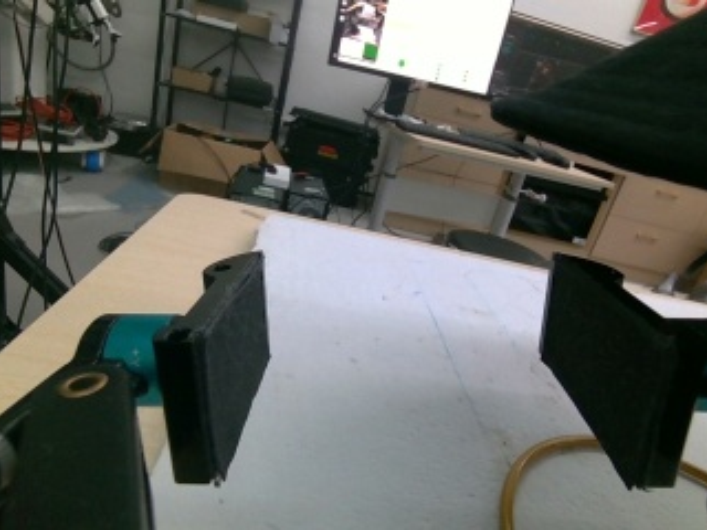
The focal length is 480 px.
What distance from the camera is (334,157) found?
2.81 m

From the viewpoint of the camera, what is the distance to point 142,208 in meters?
2.30

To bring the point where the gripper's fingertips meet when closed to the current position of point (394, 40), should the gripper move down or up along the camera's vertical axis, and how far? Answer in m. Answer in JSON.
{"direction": "up", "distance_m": 0.799}

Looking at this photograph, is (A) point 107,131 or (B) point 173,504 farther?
(A) point 107,131

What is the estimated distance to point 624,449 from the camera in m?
0.08

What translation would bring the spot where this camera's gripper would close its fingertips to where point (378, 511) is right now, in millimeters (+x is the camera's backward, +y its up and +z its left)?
(-65, -84, 2)

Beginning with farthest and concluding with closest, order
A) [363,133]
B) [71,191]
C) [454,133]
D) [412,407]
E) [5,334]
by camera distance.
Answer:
1. [363,133]
2. [71,191]
3. [454,133]
4. [5,334]
5. [412,407]

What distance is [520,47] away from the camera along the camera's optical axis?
187.3 cm

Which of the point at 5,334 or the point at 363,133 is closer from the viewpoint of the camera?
the point at 5,334

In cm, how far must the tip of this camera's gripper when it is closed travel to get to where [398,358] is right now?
17.2

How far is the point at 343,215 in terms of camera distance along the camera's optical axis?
2.78 metres

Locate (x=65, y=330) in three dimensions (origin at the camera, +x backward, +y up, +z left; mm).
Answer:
(-258, -35, 155)

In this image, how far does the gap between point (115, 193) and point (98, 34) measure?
87.6 cm

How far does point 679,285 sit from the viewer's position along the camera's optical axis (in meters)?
3.05

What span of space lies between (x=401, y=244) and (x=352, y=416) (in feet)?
0.88

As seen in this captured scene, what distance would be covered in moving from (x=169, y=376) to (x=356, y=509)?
0.13m

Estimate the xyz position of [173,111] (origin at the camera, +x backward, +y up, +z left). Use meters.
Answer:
(-3.169, 1.013, 1.186)

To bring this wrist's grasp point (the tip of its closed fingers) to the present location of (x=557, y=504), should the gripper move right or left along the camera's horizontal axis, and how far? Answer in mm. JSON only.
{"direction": "right", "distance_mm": 76}

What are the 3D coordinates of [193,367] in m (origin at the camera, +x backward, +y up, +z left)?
(-0.069, -0.015, 0.023)

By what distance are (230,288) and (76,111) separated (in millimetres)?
3227

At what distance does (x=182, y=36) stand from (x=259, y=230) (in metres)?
3.21

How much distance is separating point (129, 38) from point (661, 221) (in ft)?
11.38

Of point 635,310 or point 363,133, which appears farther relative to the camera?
point 363,133

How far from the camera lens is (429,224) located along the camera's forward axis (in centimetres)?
263.7

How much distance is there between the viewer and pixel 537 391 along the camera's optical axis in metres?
0.28

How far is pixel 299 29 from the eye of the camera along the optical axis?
3033 millimetres

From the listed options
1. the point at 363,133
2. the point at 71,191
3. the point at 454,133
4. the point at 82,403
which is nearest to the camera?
the point at 82,403
